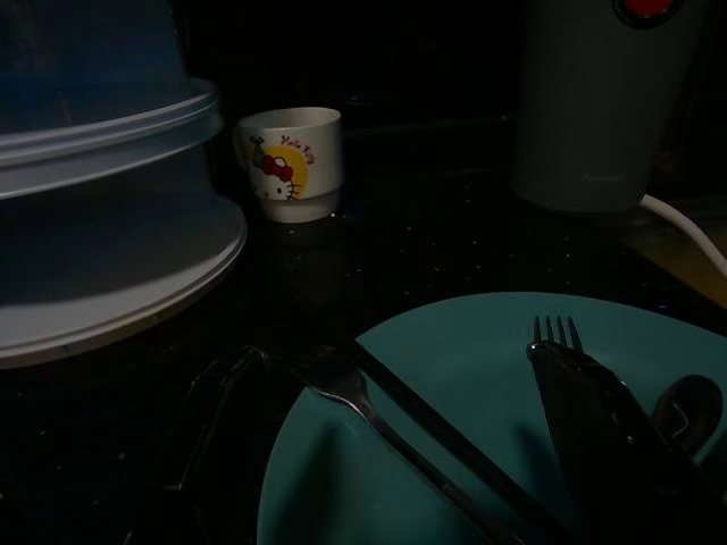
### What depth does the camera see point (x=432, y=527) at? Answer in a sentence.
It's 154 mm away.

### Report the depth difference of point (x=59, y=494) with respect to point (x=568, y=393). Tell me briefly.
Around 91 mm deeper.

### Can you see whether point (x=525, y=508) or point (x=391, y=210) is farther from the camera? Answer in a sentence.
Point (x=391, y=210) is the farther one.

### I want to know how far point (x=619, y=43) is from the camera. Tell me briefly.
307 mm.

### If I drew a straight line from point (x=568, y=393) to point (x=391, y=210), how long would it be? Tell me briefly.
~322 mm

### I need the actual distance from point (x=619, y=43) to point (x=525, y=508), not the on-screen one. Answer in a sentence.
It's about 303 mm.

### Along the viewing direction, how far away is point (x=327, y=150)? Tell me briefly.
Close to 367 mm.

